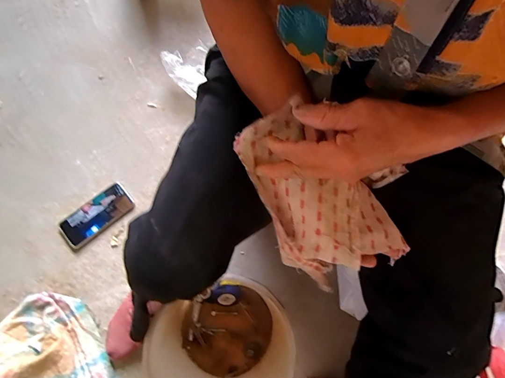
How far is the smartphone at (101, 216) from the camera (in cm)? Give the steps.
Edge pixels: (65, 239), (128, 193)
Physical size across the view ≈ 17.9 cm
Apparent size = √((128 − 65)² + (239 − 193)²) = 78 px
Focal length ≈ 310 px
Depth = focal length × physical size ÷ apparent size = 310 × 17.9 ÷ 78 = 71.1 cm
